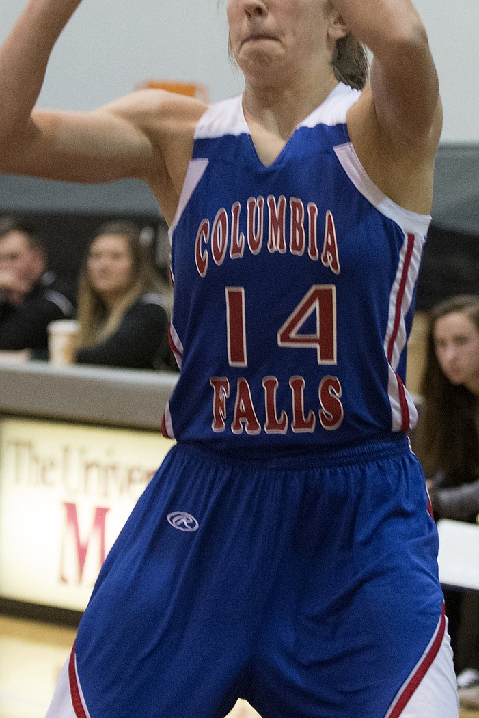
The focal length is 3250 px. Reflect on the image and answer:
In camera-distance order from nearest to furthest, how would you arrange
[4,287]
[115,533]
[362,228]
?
[362,228], [115,533], [4,287]

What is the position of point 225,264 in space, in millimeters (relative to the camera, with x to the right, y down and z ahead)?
(-22, -149, 5132)

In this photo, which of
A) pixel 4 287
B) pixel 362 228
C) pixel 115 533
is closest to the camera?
pixel 362 228

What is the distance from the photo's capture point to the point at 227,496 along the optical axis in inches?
205

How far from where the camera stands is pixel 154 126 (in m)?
5.54

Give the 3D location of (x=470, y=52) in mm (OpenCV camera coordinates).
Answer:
(1479, -1960, 20802)

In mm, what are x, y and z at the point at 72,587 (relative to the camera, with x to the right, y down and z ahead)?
(-682, 930, 13233)

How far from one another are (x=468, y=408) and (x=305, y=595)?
6.98 metres

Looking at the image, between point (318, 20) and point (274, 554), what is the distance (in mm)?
939

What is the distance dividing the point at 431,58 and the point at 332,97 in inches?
28.1

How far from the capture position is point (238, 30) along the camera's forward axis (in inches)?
212

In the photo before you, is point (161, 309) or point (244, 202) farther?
point (161, 309)

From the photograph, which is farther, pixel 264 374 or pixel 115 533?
pixel 115 533

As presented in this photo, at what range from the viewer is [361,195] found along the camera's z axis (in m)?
5.12

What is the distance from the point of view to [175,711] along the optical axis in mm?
4978

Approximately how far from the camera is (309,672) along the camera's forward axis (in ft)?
16.3

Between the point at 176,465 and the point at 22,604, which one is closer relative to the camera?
the point at 176,465

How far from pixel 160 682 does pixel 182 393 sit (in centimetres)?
55

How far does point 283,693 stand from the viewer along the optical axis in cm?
499

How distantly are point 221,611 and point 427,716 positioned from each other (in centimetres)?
46

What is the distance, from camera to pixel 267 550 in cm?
511

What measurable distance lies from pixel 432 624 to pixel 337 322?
0.51 metres

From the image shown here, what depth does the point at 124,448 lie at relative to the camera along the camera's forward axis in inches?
512
